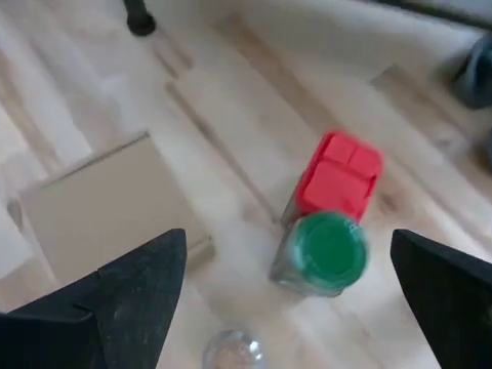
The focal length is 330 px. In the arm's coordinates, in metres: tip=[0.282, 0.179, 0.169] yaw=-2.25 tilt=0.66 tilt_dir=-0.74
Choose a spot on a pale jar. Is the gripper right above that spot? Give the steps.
Pale jar: at (231, 352)
Where the gripper would land: (261, 272)
Offset right in the image ~ -0.023 m
Offset up in the image ~ -0.053 m
Image right, in the arm's axes = (cos(yaw), sin(yaw)) = (cos(-2.25), sin(-2.25)) = (-0.628, -0.778)
Image up, in the arm's axes = (-sin(yaw), cos(yaw)) = (0.778, -0.628)
Move = offset right * image right + offset up * image up = -0.023 * (-0.628, -0.778) + (-0.053) * (0.778, -0.628) = (-0.027, 0.051) m
New position = tip + move = (0.282, 0.179) + (-0.027, 0.051) = (0.255, 0.230) m
Distance to move = sqrt((-0.027)**2 + 0.051**2) = 0.058 m
Lined up (within 0.02 m)? 0.058 >= 0.02, so no
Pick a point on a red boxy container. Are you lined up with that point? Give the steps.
Red boxy container: at (336, 175)
Where the gripper would land: (261, 272)
Offset right in the image ~ 0.046 m
Offset up in the image ~ 0.060 m
Image right, in the arm's axes = (cos(yaw), sin(yaw)) = (cos(-2.25), sin(-2.25)) = (-0.628, -0.778)
Image up, in the arm's axes = (-sin(yaw), cos(yaw)) = (0.778, -0.628)
Move = offset right * image right + offset up * image up = 0.046 * (-0.628, -0.778) + 0.060 * (0.778, -0.628) = (0.018, -0.073) m
New position = tip + move = (0.282, 0.179) + (0.018, -0.073) = (0.300, 0.106) m
Distance to move = sqrt(0.018**2 + (-0.073)**2) = 0.075 m
Lined up (within 0.02 m)? 0.075 >= 0.02, so no
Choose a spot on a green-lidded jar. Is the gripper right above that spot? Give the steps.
Green-lidded jar: at (324, 251)
Where the gripper would land: (261, 272)
Offset right in the image ~ 0.028 m
Offset up in the image ~ 0.006 m
Image right, in the arm's axes = (cos(yaw), sin(yaw)) = (cos(-2.25), sin(-2.25)) = (-0.628, -0.778)
Image up, in the arm's axes = (-sin(yaw), cos(yaw)) = (0.778, -0.628)
Move = offset right * image right + offset up * image up = 0.028 * (-0.628, -0.778) + 0.006 * (0.778, -0.628) = (-0.013, -0.026) m
New position = tip + move = (0.282, 0.179) + (-0.013, -0.026) = (0.269, 0.153) m
Distance to move = sqrt((-0.013)**2 + (-0.026)**2) = 0.029 m
Lined up (within 0.02 m)? 0.029 >= 0.02, so no
